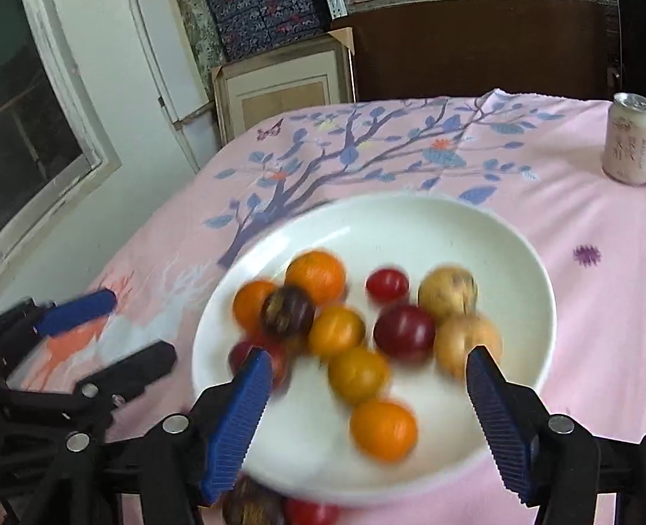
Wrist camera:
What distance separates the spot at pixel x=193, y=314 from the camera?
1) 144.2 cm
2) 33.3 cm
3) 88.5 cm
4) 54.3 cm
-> 2)
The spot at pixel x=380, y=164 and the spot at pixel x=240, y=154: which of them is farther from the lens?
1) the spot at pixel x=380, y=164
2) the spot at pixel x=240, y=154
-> 2)
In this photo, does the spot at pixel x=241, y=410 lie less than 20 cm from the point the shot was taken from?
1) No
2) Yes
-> 2)
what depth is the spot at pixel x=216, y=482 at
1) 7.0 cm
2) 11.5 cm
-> 1)
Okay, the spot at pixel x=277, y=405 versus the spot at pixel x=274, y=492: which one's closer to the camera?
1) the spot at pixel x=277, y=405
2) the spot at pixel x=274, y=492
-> 2)
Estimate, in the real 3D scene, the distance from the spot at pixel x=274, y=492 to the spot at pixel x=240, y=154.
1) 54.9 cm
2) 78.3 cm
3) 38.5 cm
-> 1)
